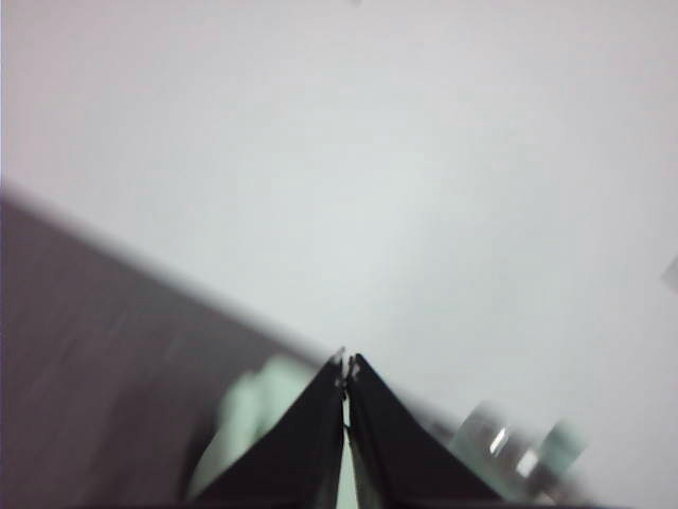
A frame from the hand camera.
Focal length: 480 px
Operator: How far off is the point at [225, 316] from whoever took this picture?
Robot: about 68.4 cm
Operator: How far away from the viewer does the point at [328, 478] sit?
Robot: about 9.1 cm
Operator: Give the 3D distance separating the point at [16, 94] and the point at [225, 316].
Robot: about 37.9 cm
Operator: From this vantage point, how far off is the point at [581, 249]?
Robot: about 87.5 cm
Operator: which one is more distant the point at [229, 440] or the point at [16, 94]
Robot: the point at [16, 94]
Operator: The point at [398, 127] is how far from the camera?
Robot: about 73.4 cm
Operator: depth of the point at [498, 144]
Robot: about 78.0 cm
